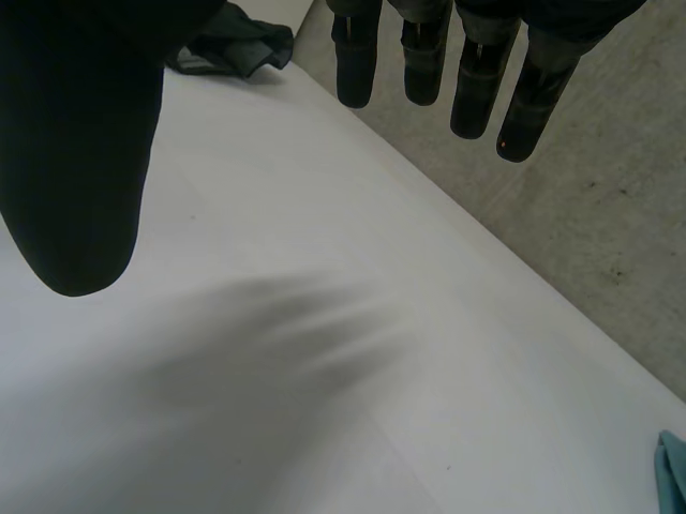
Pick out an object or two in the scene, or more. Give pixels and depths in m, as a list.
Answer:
- dark garment [229, 47]: 0.524 m

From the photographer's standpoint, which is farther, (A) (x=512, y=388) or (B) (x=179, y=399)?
(A) (x=512, y=388)

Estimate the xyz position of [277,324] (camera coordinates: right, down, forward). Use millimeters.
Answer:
(-34, 39, 232)

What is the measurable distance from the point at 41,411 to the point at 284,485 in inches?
3.57

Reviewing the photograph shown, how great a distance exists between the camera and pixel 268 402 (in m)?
0.19

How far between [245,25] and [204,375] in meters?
0.54

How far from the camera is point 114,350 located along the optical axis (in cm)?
17.0

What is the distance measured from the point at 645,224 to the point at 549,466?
0.47 m

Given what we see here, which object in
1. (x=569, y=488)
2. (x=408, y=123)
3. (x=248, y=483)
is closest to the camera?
(x=248, y=483)

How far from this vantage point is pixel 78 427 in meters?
0.14

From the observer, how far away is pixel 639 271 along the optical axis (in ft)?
1.94

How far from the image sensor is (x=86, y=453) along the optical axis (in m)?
0.14

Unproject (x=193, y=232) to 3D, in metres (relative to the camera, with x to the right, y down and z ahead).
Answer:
(-0.087, -0.012, 0.253)

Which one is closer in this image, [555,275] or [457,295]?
[457,295]

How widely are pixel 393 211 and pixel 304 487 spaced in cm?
35.9

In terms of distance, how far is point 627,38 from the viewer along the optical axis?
58.3 centimetres

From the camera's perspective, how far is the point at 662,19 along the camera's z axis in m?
0.56

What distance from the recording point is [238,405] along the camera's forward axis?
0.597 feet
